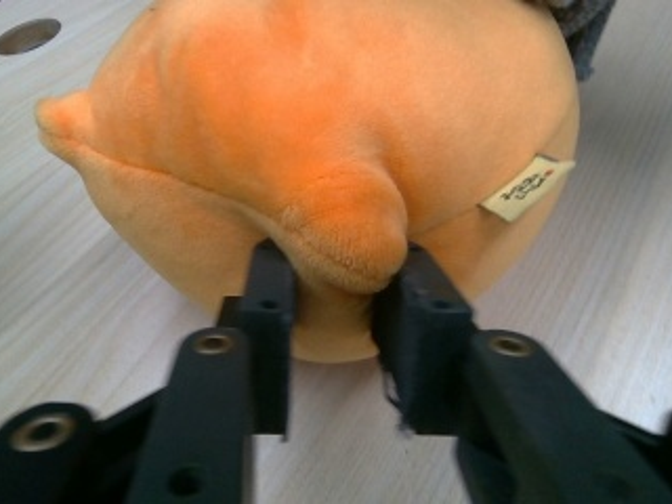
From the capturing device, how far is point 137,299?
0.167 m

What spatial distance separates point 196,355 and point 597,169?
183mm

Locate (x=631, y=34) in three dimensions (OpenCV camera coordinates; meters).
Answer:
(0.150, -0.111, 0.245)

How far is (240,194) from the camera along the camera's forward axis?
0.284 ft

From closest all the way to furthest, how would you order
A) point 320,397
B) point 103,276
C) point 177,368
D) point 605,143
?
point 177,368 → point 320,397 → point 103,276 → point 605,143

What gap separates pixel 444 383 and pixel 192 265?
60mm

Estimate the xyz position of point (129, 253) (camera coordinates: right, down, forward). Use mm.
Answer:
(-85, 0, 180)

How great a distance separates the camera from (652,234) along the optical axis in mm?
170

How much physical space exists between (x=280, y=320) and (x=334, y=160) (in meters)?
0.030

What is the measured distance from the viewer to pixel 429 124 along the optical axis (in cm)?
10.5

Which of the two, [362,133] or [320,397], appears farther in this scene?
[320,397]

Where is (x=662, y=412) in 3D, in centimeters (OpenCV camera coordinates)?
(9.0, 4.4, 13.3)

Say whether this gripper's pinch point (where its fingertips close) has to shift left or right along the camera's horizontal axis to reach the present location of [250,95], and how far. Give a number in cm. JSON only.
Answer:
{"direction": "left", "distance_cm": 1.8}

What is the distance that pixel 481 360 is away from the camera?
2.70 inches

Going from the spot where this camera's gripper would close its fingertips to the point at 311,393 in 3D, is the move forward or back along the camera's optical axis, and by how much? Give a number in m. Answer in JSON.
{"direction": "forward", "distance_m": 0.028}

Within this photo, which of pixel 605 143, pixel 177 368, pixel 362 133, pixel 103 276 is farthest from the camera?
pixel 605 143

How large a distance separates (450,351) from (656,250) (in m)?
0.129

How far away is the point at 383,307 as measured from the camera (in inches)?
3.56

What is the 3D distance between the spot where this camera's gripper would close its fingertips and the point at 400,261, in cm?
3.0

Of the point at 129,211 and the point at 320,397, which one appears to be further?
the point at 320,397

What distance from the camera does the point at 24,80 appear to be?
271 mm

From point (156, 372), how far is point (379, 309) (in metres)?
0.094

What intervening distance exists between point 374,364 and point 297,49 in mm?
96

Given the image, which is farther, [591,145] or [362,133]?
[591,145]

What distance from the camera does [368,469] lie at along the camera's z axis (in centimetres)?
12.8

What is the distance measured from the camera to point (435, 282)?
0.271ft

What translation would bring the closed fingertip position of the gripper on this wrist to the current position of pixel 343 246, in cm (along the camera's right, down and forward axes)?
(0.1, -0.8, -3.2)
